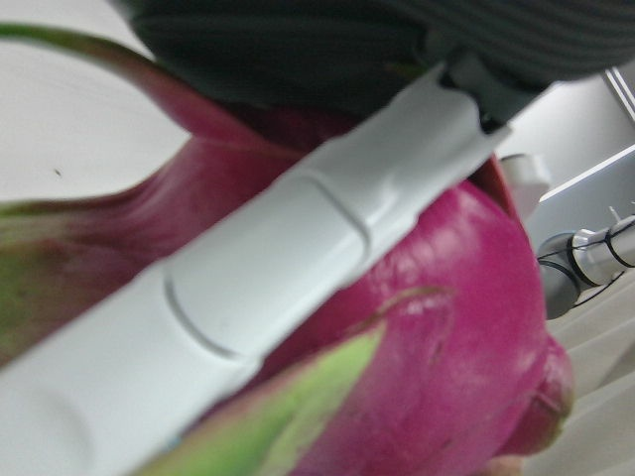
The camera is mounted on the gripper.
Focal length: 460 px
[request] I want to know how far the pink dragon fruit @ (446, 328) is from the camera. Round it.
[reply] 9 cm
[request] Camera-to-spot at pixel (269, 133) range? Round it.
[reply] 10 cm
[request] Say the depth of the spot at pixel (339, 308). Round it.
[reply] 8 cm
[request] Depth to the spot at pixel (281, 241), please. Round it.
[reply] 6 cm
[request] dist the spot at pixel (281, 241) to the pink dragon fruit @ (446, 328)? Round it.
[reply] 4 cm
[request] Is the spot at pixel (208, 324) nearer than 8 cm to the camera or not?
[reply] Yep
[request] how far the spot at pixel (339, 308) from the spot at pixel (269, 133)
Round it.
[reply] 4 cm
